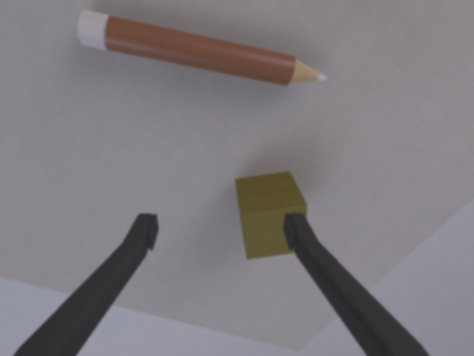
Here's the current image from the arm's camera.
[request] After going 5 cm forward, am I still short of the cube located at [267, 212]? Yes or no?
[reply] no
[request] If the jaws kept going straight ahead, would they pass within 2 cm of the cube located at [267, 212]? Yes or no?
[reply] no
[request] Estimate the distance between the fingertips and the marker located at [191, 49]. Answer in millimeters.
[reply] The fingertips are 90 mm from the marker located at [191, 49].
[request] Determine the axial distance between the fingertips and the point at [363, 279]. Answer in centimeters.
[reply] Roughly 7.6 cm ahead of the tips.
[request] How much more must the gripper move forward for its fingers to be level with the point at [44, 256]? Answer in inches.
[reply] Close to 2.3 in.
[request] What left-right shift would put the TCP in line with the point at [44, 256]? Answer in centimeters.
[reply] It comes to 14.8 cm left.
